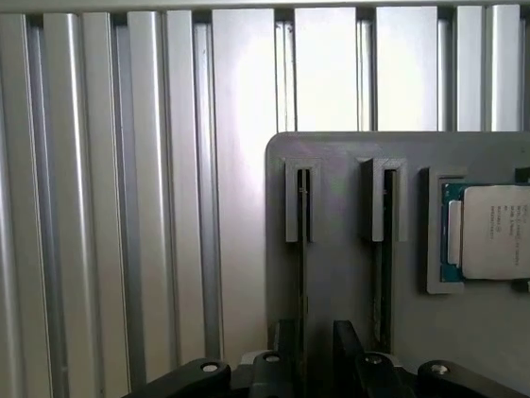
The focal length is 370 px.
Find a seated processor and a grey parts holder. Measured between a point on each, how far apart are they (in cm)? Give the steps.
Seated processor: pixel (499, 231), depth ≈ 16.6 cm
Grey parts holder: pixel (347, 184), depth ≈ 17.7 cm
Offset across the image ≈ 7.0 cm
Depth offset = 17.7 − 16.6 = 1.1 cm
Total distance = √(offset across the image² + depth offset²) = √(7.0² + 1.1²) = 7.1 cm
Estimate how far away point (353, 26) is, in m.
0.181
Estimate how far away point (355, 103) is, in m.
0.183
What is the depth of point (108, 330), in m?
0.188
